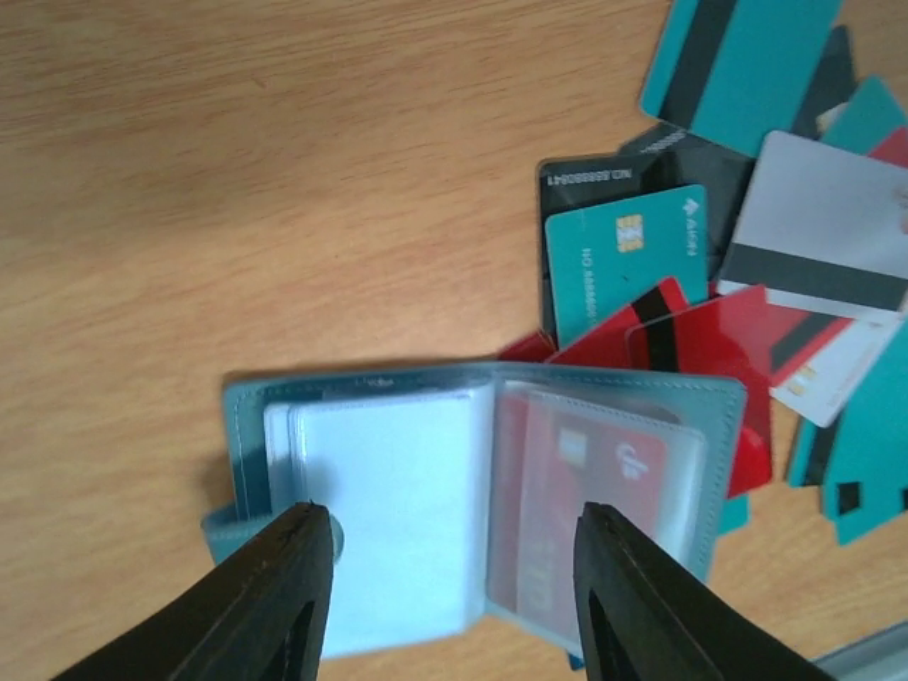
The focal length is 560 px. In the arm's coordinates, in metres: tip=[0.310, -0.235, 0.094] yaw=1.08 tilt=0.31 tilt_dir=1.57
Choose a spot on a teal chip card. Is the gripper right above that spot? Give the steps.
Teal chip card: at (616, 248)
Where the gripper would land: (384, 371)
Offset right in the picture: about 0.073 m
Offset up in the picture: about 0.035 m
Picture right, in the arm's axes = (cos(yaw), sin(yaw)) = (cos(1.08), sin(1.08)) = (0.471, 0.882)
Picture up, in the arm's axes = (-sin(yaw), cos(yaw)) = (-0.882, 0.471)
Move = offset right * picture right + offset up * picture up = 0.073 * (0.471, 0.882) + 0.035 * (-0.882, 0.471) = (0.004, 0.081) m
New position = tip + move = (0.310, -0.235) + (0.004, 0.081) = (0.314, -0.154) m
Length of the move = sqrt(0.004^2 + 0.081^2) = 0.081 m
Lined up (within 0.02 m)? 0.081 >= 0.02, so no
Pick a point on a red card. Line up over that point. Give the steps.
Red card: at (714, 339)
Where the gripper would land: (384, 371)
Offset right in the picture: about 0.114 m
Offset up in the picture: about 0.003 m
Picture right, in the arm's axes = (cos(yaw), sin(yaw)) = (cos(1.08), sin(1.08)) = (0.471, 0.882)
Picture up, in the arm's axes = (-sin(yaw), cos(yaw)) = (-0.882, 0.471)
Move = offset right * picture right + offset up * picture up = 0.114 * (0.471, 0.882) + 0.003 * (-0.882, 0.471) = (0.051, 0.102) m
New position = tip + move = (0.310, -0.235) + (0.051, 0.102) = (0.361, -0.133) m
Length of the move = sqrt(0.051^2 + 0.102^2) = 0.114 m
Already lined up (within 0.02 m)? 0.114 >= 0.02, so no
